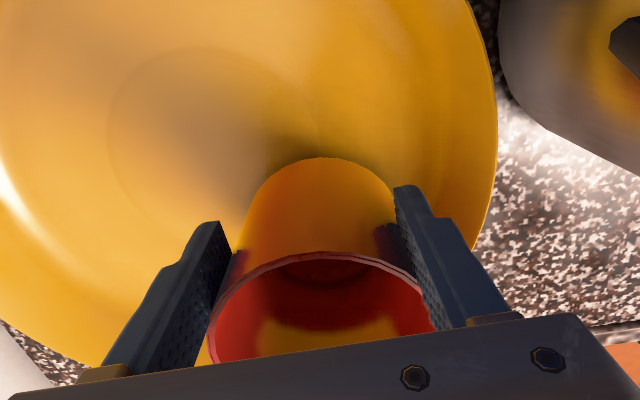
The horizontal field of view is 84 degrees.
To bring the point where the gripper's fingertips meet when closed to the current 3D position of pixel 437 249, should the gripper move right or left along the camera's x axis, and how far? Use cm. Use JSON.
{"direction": "right", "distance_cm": 3.9}

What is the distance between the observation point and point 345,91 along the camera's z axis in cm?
19.7

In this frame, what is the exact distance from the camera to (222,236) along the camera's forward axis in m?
0.15

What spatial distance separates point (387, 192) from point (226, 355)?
0.11 metres

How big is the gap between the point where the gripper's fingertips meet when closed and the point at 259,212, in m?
0.02

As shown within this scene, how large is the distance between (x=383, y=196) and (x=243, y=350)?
0.314 feet

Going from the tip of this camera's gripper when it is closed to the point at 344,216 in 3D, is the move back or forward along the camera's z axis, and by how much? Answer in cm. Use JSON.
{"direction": "back", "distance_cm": 2.0}

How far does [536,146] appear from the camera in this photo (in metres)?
0.23

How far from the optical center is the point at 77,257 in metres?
0.24

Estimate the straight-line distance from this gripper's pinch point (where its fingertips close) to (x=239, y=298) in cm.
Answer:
5.3

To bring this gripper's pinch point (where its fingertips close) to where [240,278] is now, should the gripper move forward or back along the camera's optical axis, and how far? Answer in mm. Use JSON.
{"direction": "back", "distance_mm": 35}

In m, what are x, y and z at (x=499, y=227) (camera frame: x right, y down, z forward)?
(0.128, 0.020, 0.253)

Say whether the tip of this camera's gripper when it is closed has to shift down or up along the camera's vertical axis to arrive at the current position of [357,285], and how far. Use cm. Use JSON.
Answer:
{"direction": "down", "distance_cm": 4.3}

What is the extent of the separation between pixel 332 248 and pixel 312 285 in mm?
119

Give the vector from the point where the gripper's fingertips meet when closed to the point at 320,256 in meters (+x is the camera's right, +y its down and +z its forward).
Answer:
(0.005, 0.008, -0.039)

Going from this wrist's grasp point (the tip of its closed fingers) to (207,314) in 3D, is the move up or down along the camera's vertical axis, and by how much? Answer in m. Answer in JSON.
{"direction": "down", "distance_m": 0.030}

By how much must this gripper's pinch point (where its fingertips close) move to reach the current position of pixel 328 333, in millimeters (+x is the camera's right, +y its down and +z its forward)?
(9, 63, 39)

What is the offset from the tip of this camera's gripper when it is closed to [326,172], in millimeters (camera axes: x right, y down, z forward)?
(8, -23, 18)

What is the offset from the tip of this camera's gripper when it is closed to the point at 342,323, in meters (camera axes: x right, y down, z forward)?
(0.017, 0.059, 0.044)

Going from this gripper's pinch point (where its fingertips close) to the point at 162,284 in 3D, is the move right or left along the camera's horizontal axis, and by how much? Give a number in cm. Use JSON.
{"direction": "left", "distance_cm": 4.7}
